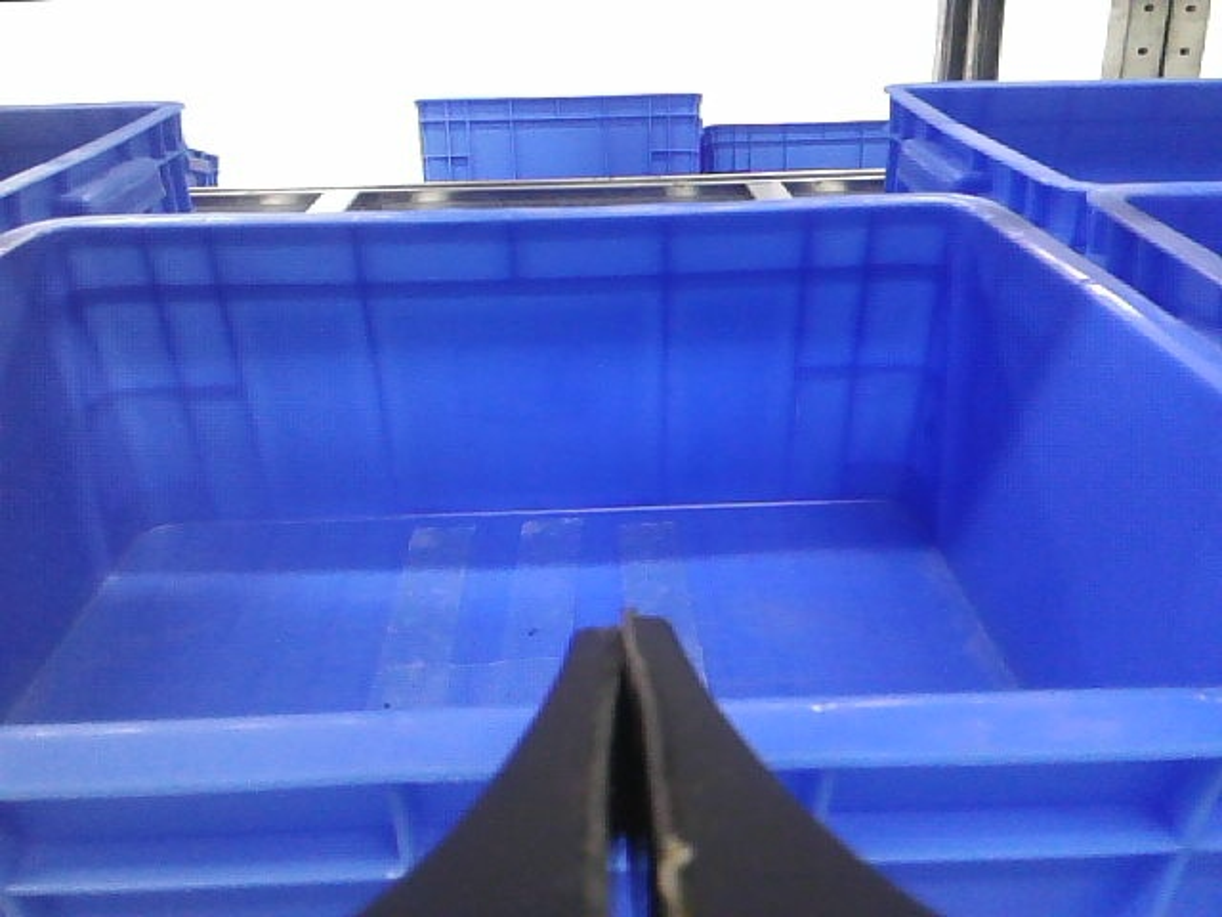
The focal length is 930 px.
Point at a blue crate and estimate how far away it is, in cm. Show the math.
Pixel: (587, 134)
Endpoints: (421, 140), (700, 134)
Size in pixels = √((700 - 421)² + (140 - 134)²) = 279 px
True size ≈ 32.2 cm
Depth = focal length · true size / size in pixels = 930 · 32.2 / 279 = 107.3 cm
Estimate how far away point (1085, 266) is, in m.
0.32
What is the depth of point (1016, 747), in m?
0.14
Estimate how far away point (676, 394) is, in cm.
43.8
